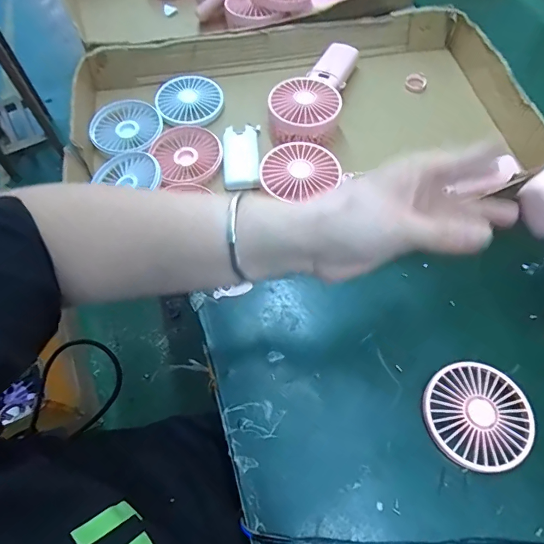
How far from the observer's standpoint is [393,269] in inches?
16.64

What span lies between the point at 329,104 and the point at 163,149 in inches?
8.24

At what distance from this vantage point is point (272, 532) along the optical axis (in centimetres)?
32.0

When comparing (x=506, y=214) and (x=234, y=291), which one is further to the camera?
(x=234, y=291)

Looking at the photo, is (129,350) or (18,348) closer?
(18,348)

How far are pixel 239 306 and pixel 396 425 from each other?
18.1cm

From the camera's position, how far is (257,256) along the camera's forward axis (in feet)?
0.91

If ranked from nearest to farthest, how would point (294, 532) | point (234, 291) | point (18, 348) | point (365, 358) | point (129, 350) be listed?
point (18, 348) < point (294, 532) < point (365, 358) < point (234, 291) < point (129, 350)

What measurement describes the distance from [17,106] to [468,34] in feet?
4.58

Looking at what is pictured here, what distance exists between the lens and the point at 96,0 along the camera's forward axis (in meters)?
0.67

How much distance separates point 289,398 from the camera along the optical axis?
36.7 cm

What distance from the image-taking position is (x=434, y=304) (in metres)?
0.41

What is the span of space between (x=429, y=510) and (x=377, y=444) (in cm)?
5.9

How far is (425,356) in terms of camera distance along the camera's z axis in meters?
0.38

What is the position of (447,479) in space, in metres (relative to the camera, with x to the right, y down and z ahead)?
(0.142, 0.169, 0.332)

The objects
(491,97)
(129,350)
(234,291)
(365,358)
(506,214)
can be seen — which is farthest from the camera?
(129,350)

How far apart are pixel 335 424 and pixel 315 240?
0.590ft

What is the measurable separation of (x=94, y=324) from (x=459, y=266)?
3.174 ft

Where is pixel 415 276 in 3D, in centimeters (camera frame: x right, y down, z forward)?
(14.8, 0.4, 42.1)

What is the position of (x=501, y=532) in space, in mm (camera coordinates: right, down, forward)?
(177, 201, 315)

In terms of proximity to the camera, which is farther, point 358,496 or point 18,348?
point 358,496

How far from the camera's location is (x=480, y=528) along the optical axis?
0.32m

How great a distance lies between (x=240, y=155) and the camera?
1.601 ft
